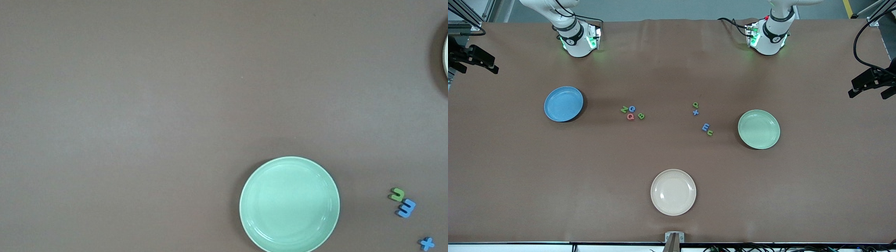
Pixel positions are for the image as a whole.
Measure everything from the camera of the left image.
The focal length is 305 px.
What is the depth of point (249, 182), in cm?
59.1
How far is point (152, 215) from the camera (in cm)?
61.9
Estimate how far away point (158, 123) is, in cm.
60.5
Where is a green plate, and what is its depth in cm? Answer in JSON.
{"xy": [288, 207], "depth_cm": 61.8}
